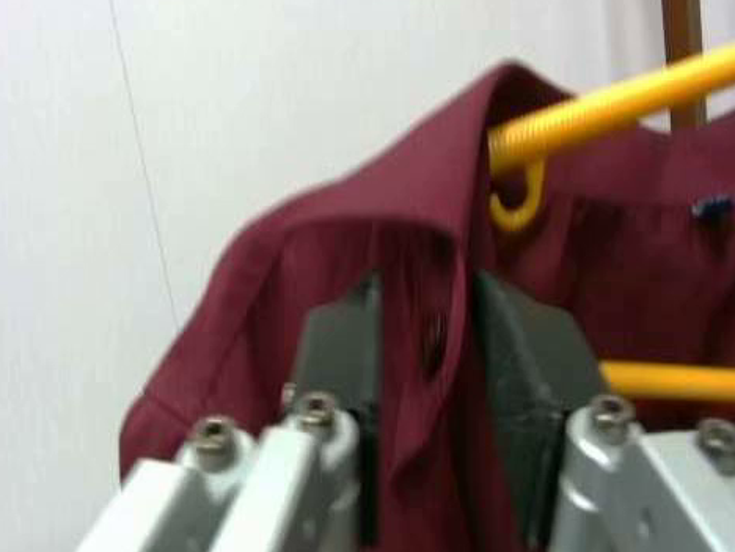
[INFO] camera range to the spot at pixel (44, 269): 20.9 inches.
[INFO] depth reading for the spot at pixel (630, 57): 32.4 inches.
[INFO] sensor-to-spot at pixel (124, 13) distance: 21.6 inches.
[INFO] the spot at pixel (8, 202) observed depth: 20.3 inches.
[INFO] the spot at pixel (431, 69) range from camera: 27.0 inches.
